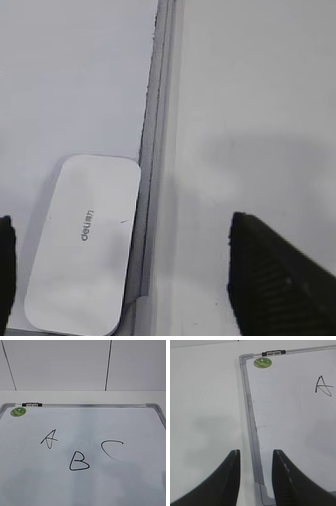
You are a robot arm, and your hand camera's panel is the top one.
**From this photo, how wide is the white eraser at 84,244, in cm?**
6.1 cm.

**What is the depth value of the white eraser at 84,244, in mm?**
286 mm.

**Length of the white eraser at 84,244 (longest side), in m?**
0.133 m.

